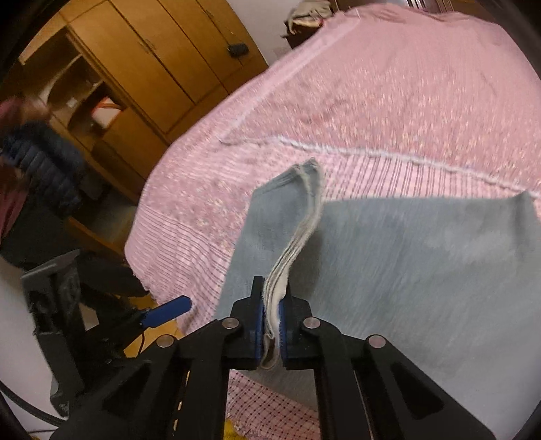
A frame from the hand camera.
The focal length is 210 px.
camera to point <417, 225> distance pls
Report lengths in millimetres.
roughly 131 millimetres

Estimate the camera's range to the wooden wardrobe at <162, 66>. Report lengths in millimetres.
roughly 1223 millimetres

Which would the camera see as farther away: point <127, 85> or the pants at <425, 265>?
point <127, 85>

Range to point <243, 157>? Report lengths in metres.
roughly 0.303 metres

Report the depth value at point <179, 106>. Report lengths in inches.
roughly 58.7 inches

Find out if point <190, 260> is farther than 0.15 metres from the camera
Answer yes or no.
yes

